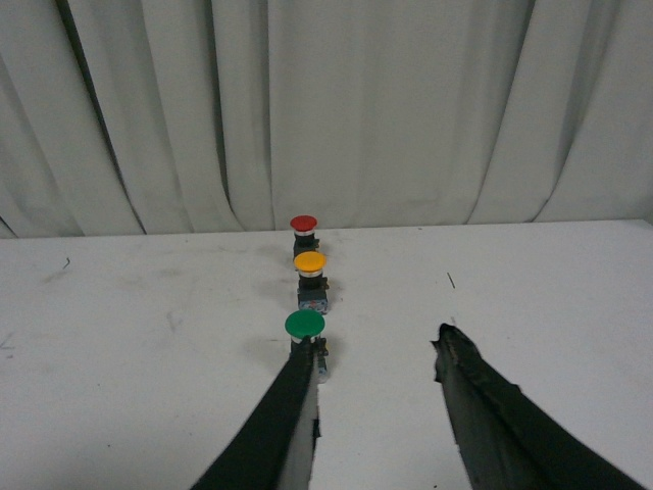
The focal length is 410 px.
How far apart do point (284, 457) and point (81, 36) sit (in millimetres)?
619

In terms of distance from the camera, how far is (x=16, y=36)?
20.17 inches

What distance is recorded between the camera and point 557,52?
0.532m

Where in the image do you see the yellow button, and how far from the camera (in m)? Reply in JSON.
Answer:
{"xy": [311, 277], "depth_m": 0.477}

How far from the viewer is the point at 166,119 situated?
1.869ft

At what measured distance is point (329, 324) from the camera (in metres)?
0.498

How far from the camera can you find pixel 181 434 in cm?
37.4

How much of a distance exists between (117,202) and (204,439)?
1.480ft

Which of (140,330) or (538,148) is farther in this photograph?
(538,148)

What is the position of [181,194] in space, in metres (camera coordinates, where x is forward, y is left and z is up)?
(0.654, 0.236, 0.090)

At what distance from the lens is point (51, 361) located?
1.494ft

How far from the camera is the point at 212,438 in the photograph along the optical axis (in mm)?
369

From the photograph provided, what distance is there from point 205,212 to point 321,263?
0.957ft

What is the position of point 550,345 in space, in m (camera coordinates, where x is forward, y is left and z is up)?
(0.458, -0.254, -0.109)

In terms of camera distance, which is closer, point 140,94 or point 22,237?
point 140,94

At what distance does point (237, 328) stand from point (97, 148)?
0.358m

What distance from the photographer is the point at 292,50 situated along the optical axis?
1.724ft

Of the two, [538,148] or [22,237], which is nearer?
[538,148]
